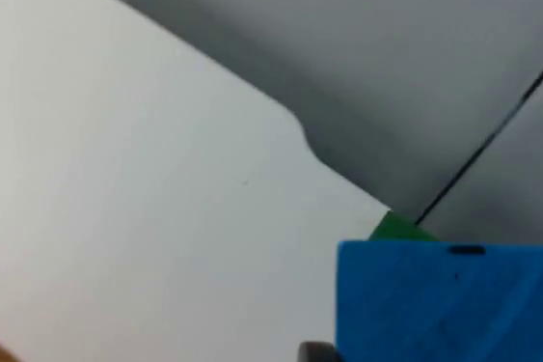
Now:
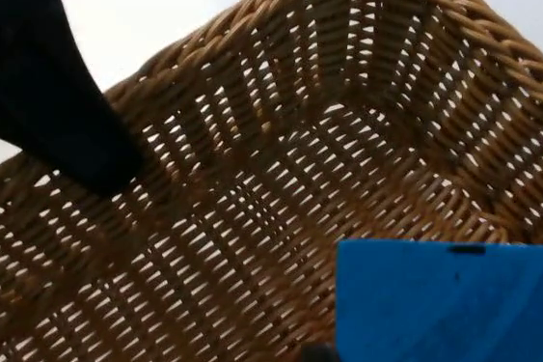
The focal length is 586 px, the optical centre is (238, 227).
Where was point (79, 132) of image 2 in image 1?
out of view
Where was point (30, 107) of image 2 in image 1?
out of view
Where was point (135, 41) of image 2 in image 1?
out of view
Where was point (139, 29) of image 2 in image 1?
out of view
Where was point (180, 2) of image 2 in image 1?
out of view
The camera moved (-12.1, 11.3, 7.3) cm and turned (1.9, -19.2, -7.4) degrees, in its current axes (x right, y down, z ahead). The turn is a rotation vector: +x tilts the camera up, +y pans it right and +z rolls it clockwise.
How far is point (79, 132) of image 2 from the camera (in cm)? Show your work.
In image 1: out of view, so can't triangulate
Depth ≈ 21.2 cm
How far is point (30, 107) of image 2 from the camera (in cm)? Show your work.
In image 1: out of view, so can't triangulate
Depth ≈ 19.6 cm
